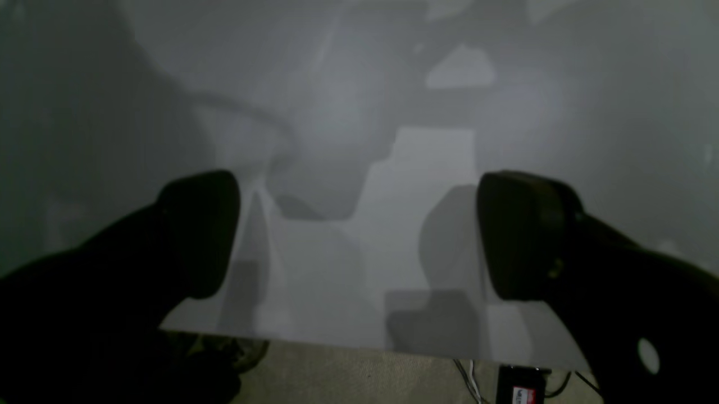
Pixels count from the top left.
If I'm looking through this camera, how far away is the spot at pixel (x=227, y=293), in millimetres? 137 millimeters.
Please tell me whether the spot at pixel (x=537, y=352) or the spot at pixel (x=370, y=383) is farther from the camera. The spot at pixel (x=370, y=383).
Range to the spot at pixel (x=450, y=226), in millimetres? 128 millimeters.
